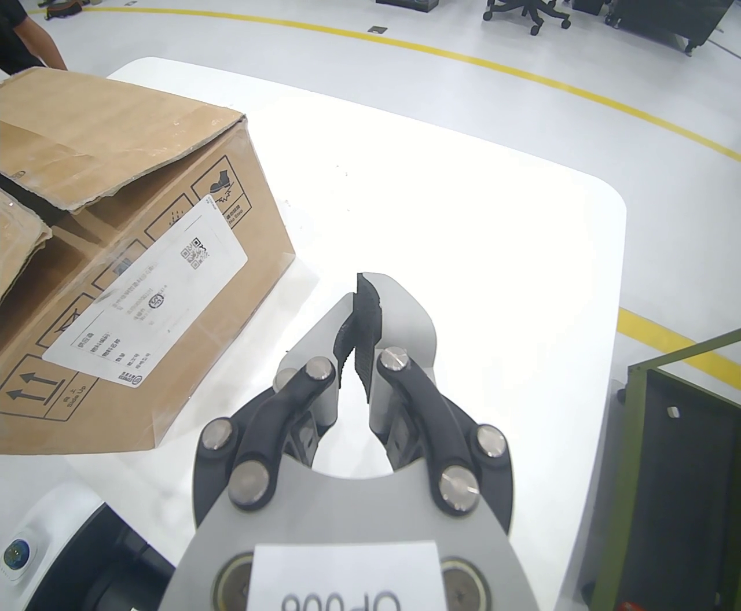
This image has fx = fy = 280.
**Question:** Along whichever side is longest, how long is the white printed label?
**Answer:** ~12.8 cm

**Question:** Checking: how far is the white printed label from my camera right now?
**Answer:** ~17.5 cm

